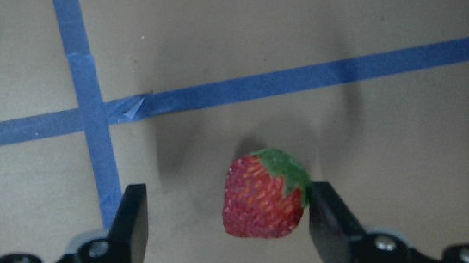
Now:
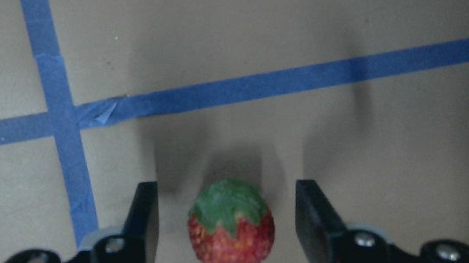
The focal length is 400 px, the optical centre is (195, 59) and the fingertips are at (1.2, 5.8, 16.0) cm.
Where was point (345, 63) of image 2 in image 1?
[359, 60]
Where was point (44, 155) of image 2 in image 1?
[75, 150]
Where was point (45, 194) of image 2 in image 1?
[76, 187]
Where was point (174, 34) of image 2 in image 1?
[196, 34]
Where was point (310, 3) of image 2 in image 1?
[325, 3]
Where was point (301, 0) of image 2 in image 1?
[316, 0]
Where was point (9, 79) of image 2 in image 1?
[43, 77]
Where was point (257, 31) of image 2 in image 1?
[276, 30]
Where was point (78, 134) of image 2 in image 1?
[107, 129]
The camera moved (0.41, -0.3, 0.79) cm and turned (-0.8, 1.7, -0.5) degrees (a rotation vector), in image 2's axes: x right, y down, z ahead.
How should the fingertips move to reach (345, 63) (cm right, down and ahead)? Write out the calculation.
In image 1: (359, 60)
Lens distortion: small
Without the rotation = (359, 60) rotated by (0.8, -1.7, 0.5) degrees = (345, 56)
Parallax in y = 56 - 63 = -7 px, too small to triangulate
Depth by eye ≈ 16.1 cm
Right of the camera = (x - centre x) · depth / focal length = (345 - 195) · 16.1 / 400 = 6.0 cm
Down from the camera = (y - centre y) · depth / focal length = (63 - 59) · 16.1 / 400 = 0.2 cm
Offset = (right, down, depth) - fingertips = (6.0, 0.2, 16.1) - (1.2, 5.8, 16.0) = (4.8, -5.6, 0.1) cm
Between the fingers? no
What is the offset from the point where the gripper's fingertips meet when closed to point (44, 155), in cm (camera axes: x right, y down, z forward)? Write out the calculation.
In image 1: (75, 150)
Lens distortion: small
Without the rotation = (75, 150) rotated by (0.8, -1.7, 0.5) degrees = (62, 144)
Parallax in x = 62 - 44 = 18 px
Pixels from centre = 62 - 195 = -133 px
Depth = (focal length · move right - pixels from centre · move ahead) / parallax = (400 · 0.41 - (-133) · 0.79) / 18 = (164 - (-105.07)) / 18 = 269.07 / 18 = 14.9 cm
Right of the camera = (x - centre x) · depth / focal length = (44 - 195) · 14.9 / 400 = -5.6 cm
Down from the camera = (y - centre y) · depth / focal length = (155 - 59) · 14.9 / 400 = 3.6 cm
Offset = (right, down, depth) - fingertips = (-5.6, 3.6, 14.9) - (1.2, 5.8, 16.0) = (-6.8, -2.2, -1.1) cm
Between the fingers? no
